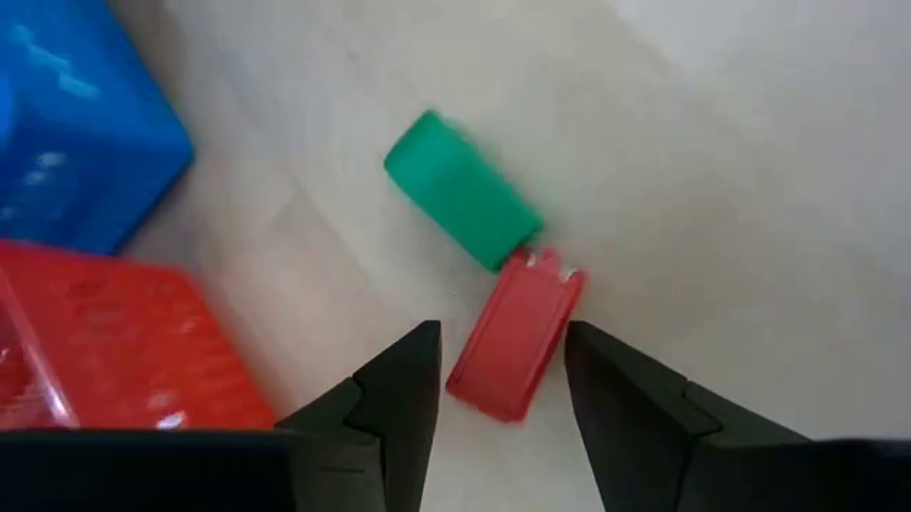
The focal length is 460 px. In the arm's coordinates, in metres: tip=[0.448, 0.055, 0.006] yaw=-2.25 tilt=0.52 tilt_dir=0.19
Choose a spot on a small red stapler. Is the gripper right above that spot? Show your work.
Small red stapler: pixel (515, 336)
Spot straight below the gripper: (502, 340)
Gap right in the picture ≈ 0.005 m
Gap up in the picture ≈ 0.002 m
Picture right, in the arm's axes = (cos(yaw), sin(yaw)) = (cos(-2.25), sin(-2.25)) = (-0.628, -0.778)
Picture up, in the arm's axes = (-sin(yaw), cos(yaw)) = (0.778, -0.628)
Move = gap right × picture right + gap up × picture up = 0.005 × (-0.628, -0.778) + 0.002 × (0.778, -0.628) = (-0.002, -0.005) m
Goal = tip + move = (0.448, 0.055) + (-0.002, -0.005) = (0.446, 0.050) m
Length of the move = √((-0.002)² + (-0.005)²) = 0.005 m
Lined up (within 0.02 m)? 0.005 < 0.02, so yes
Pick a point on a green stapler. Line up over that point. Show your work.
Green stapler: pixel (461, 192)
Spot straight below the gripper: (502, 340)
Gap right in the picture ≈ -0.006 m
Gap up in the picture ≈ 0.034 m
Picture right, in the arm's axes = (cos(yaw), sin(yaw)) = (cos(-2.25), sin(-2.25)) = (-0.628, -0.778)
Picture up, in the arm's axes = (-sin(yaw), cos(yaw)) = (0.778, -0.628)
Move = gap right × picture right + gap up × picture up = -0.006 × (-0.628, -0.778) + 0.034 × (0.778, -0.628) = (0.030, -0.017) m
Goal = tip + move = (0.448, 0.055) + (0.030, -0.017) = (0.478, 0.038) m
Length of the move = √(0.030² + (-0.017)²) = 0.034 m
Lined up to begin with (within 0.02 m)? 0.034 ≥ 0.02, so no
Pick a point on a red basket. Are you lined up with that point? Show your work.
Red basket: pixel (114, 342)
Spot straight below the gripper: (502, 340)
Gap right in the picture ≈ -0.090 m
Gap up in the picture ≈ -0.002 m
Picture right, in the arm's axes = (cos(yaw), sin(yaw)) = (cos(-2.25), sin(-2.25)) = (-0.628, -0.778)
Picture up, in the arm's axes = (-sin(yaw), cos(yaw)) = (0.778, -0.628)
Move = gap right × picture right + gap up × picture up = -0.090 × (-0.628, -0.778) + (-0.002) × (0.778, -0.628) = (0.055, 0.071) m
Goal = tip + move = (0.448, 0.055) + (0.055, 0.071) = (0.503, 0.126) m
Length of the move = √(0.055² + 0.071²) = 0.090 m
Lined up (within 0.02 m)? 0.090 ≥ 0.02, so no
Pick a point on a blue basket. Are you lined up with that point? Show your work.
Blue basket: pixel (73, 128)
Spot straight below the gripper: (502, 340)
Gap right in the picture ≈ -0.095 m
Gap up in the picture ≈ 0.051 m
Picture right, in the arm's axes = (cos(yaw), sin(yaw)) = (cos(-2.25), sin(-2.25)) = (-0.628, -0.778)
Picture up, in the arm's axes = (-sin(yaw), cos(yaw)) = (0.778, -0.628)
Move = gap right × picture right + gap up × picture up = -0.095 × (-0.628, -0.778) + 0.051 × (0.778, -0.628) = (0.099, 0.042) m
Goal = tip + move = (0.448, 0.055) + (0.099, 0.042) = (0.547, 0.097) m
Length of the move = √(0.099² + 0.042²) = 0.108 m
Lined up (within 0.02 m)? 0.108 ≥ 0.02, so no
